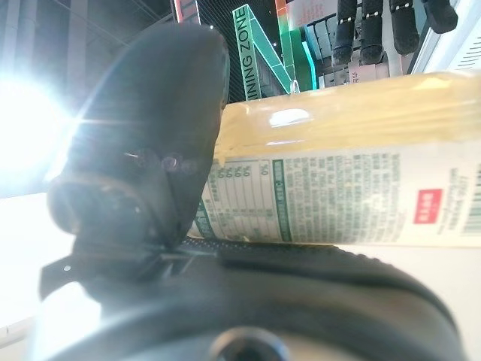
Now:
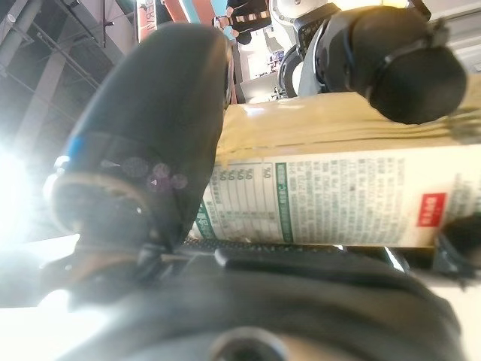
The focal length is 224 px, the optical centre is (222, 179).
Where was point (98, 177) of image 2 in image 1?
moved
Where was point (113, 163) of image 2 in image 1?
moved
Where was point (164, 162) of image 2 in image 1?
moved
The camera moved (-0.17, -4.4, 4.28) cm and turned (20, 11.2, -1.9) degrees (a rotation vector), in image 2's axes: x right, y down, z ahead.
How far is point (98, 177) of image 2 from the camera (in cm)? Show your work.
Same point in image 1: it moved, so can't triangulate
Depth by eye ~ 4.5 cm
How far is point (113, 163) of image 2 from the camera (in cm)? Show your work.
Same point in image 1: it moved, so can't triangulate
Depth by eye ~ 4.6 cm
